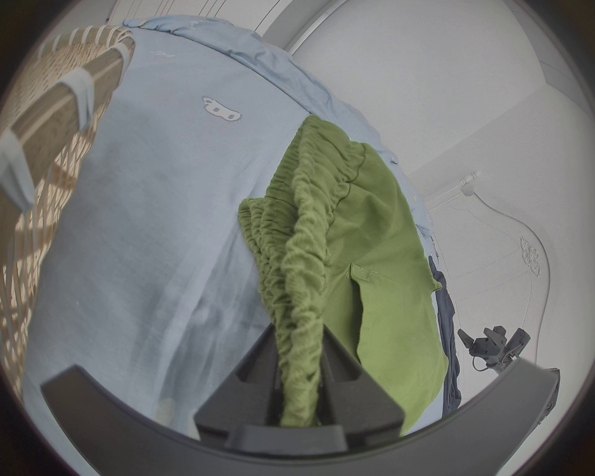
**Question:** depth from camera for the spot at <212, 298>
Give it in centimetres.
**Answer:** The depth is 7.2 cm.

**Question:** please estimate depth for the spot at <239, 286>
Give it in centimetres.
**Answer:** Approximately 8.5 cm.

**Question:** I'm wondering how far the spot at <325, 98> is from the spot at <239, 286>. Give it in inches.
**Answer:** approx 19.8 in

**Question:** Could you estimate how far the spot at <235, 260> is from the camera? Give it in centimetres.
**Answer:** Roughly 8.9 cm from the viewpoint.

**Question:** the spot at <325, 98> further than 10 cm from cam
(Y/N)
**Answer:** Y

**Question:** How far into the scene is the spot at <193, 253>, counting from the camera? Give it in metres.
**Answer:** The camera is 0.075 m from the spot at <193, 253>.

